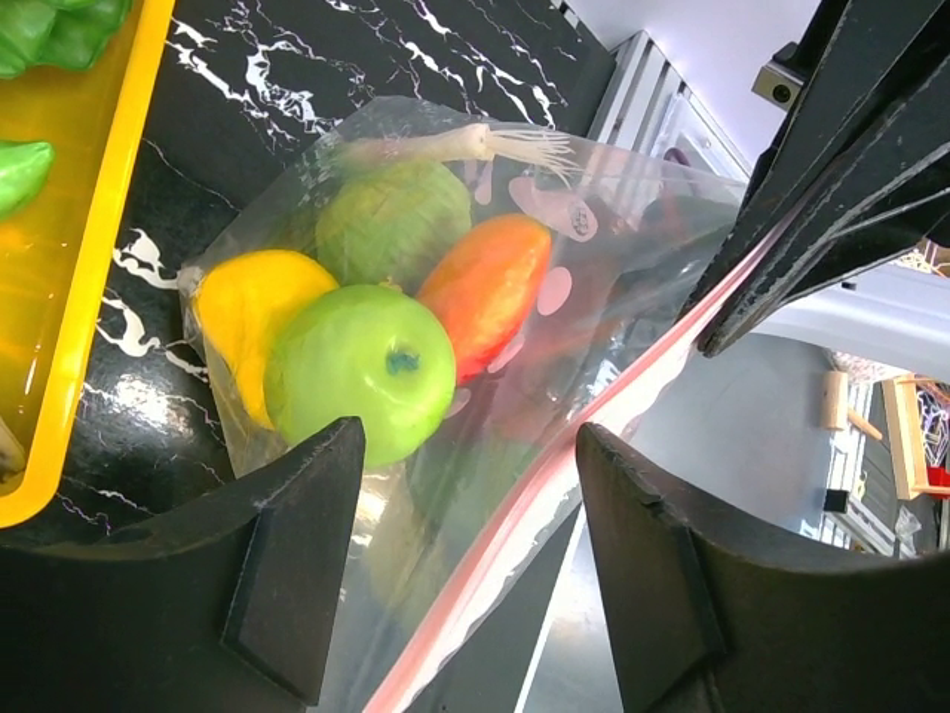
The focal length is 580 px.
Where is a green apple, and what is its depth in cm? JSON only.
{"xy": [364, 352], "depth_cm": 22.3}
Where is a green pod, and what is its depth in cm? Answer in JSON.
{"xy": [24, 162], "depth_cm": 25.1}
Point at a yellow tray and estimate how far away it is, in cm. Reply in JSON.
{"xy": [91, 112], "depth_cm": 30.3}
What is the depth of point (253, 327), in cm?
25.5
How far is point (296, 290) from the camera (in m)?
0.26
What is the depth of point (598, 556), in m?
0.12
